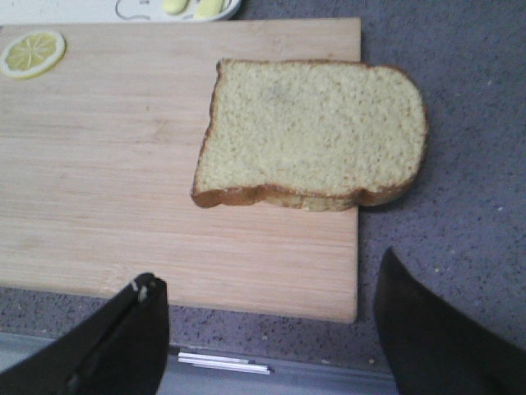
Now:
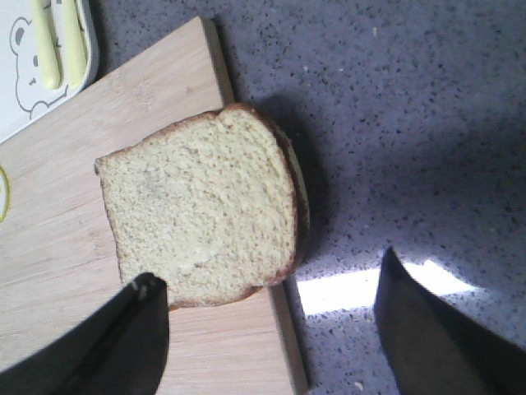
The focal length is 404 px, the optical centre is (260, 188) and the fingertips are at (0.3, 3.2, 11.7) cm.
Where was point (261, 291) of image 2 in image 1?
[350, 211]
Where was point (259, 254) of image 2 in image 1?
[378, 168]
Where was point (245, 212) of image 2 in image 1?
[374, 135]
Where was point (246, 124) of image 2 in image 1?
[397, 80]
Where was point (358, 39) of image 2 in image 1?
[475, 83]
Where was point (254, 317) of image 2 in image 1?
[331, 230]
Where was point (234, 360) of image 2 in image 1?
[292, 265]
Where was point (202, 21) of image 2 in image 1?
[360, 22]
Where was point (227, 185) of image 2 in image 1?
[363, 112]
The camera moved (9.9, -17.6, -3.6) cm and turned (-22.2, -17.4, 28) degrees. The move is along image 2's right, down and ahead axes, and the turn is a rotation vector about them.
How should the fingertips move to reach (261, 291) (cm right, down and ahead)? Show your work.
Match in image 1: (350, 211)
Lens distortion: small
Without the rotation = (350, 211) rotated by (22.2, 17.4, -28) degrees = (460, -44)
Parallax in y = -44 - 291 = -335 px
Pixels from centre = -44 - 188 = -232 px
Depth = (focal length × move down - pixels from centre × move ahead) / parallax = (404 × (-17.6) - (-232) × (-3.6)) / (-335) = (-7110.4 - 835.2) / (-335) = -7945.6 / (-335) = 23.7 cm
Right of the camera = (x - centre x) × depth / focal length = (261 - 260) × 23.7 / 404 = 0.1 cm
Down from the camera = (y - centre y) × depth / focal length = (291 - 188) × 23.7 / 404 = 6.0 cm
From the fingertips = (right, down, depth) - fingertips = (0.1, 6.0, 23.7) - (0.3, 3.2, 11.7) = (-0.2, 2.8, 12.0) cm
Between the fingers? no
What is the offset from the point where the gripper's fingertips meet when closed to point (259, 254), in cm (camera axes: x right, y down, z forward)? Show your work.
Match in image 1: (378, 168)
Lens distortion: small
Without the rotation = (378, 168) rotated by (22.2, 17.4, -28) degrees = (477, -122)
Parallax in y = -122 - 254 = -376 px
Pixels from centre = -122 - 188 = -310 px
Depth = (focal length × move down - pixels from centre × move ahead) / parallax = (404 × (-17.6) - (-310) × (-3.6)) / (-376) = (-7110.4 - 1116) / (-376) = -8226.4 / (-376) = 21.9 cm
Right of the camera = (x - centre x) × depth / focal length = (259 - 260) × 21.9 / 404 = -0.1 cm
Down from the camera = (y - centre y) × depth / focal length = (254 - 188) × 21.9 / 404 = 3.6 cm
From the fingertips = (right, down, depth) - fingertips = (-0.1, 3.6, 21.9) - (0.3, 3.2, 11.7) = (-0.4, 0.4, 10.2) cm
Between the fingers? no
